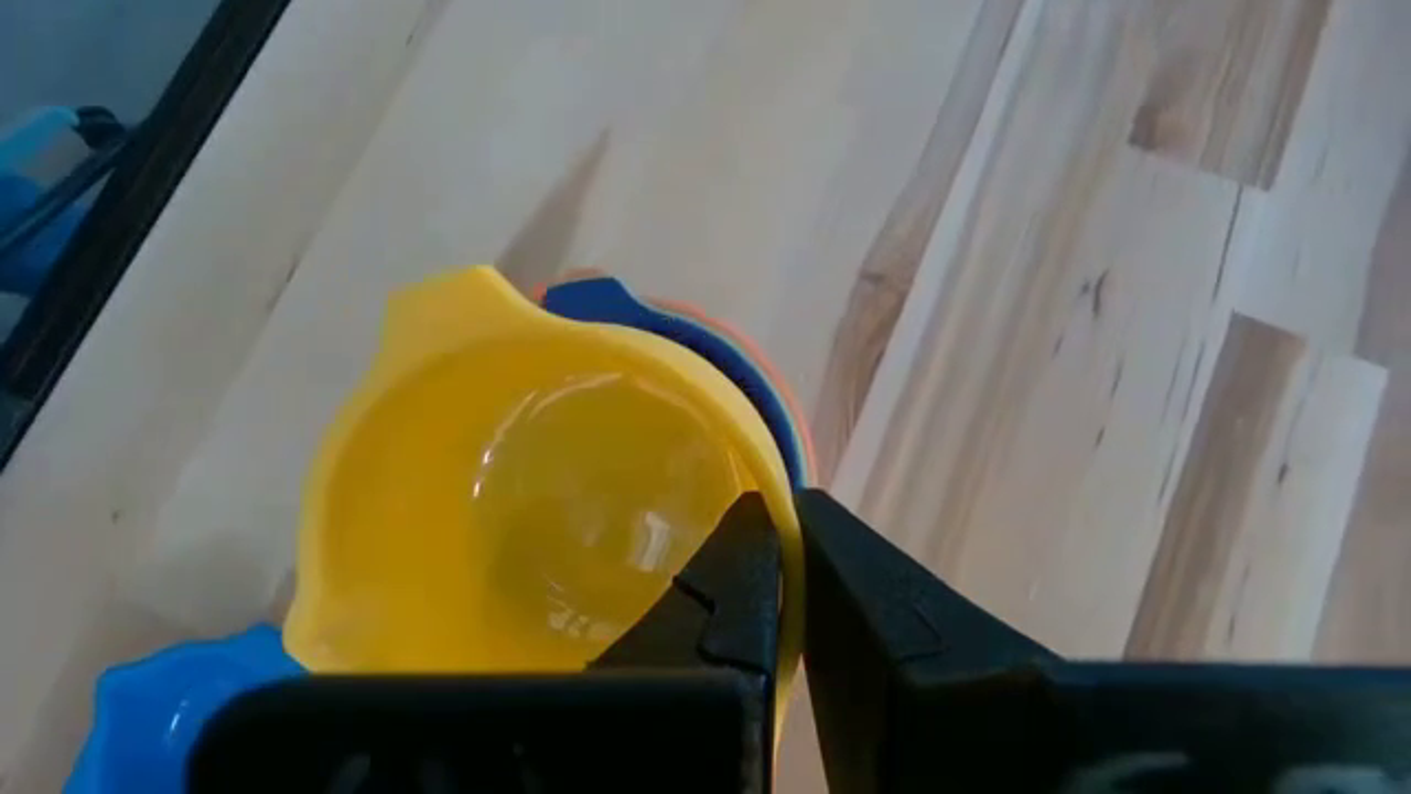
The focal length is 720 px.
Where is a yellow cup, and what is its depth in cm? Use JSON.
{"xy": [545, 451], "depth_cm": 12.5}
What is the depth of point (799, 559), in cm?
8.8
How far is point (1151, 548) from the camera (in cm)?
19.4
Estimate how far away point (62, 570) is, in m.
0.206
